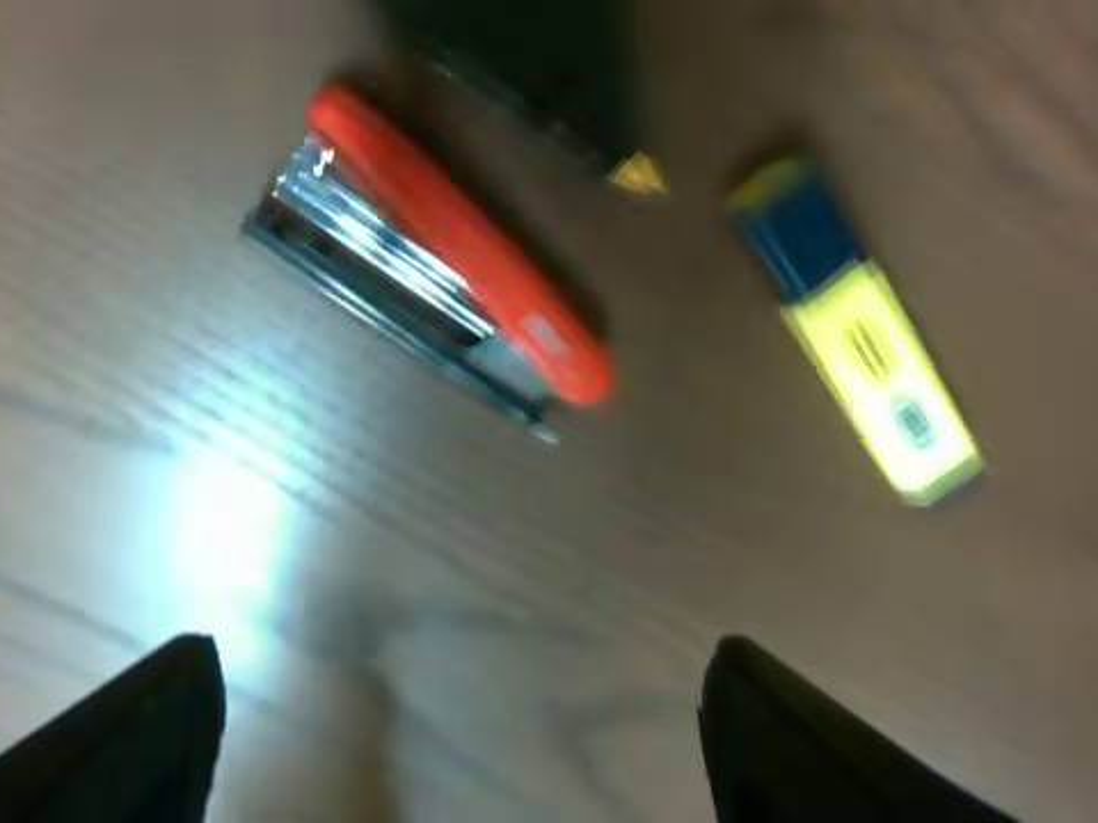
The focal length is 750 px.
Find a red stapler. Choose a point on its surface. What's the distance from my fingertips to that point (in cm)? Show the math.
Where the fingertips would meet: pixel (449, 676), depth: about 9.5 cm
Red stapler: pixel (431, 252), depth: about 18.2 cm
Forward = object depth - fingertip depth = 18.2 - 9.5 = 8.7 cm
Right of the fingertips: about -0.5 cm
Down from the fingertips: about -7.3 cm
Straight-line distance = sqrt(forward^2 + right^2 + down^2) = sqrt(8.7^2 + (-0.5)^2 + (-7.3)^2) = 11.4 cm
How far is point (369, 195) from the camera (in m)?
0.179
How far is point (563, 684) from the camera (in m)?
0.252
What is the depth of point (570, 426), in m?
0.220
